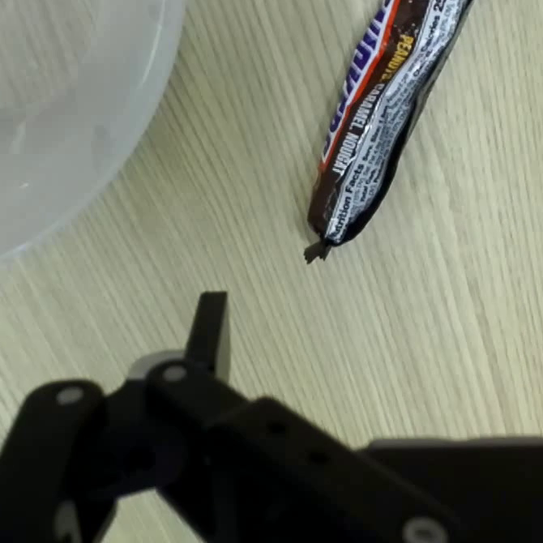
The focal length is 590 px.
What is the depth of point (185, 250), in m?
0.27
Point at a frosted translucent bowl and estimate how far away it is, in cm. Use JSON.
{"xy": [20, 226], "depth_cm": 19.3}
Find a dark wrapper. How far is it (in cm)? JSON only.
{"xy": [378, 114], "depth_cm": 22.8}
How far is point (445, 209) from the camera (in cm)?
26.8
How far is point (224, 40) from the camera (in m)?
0.25
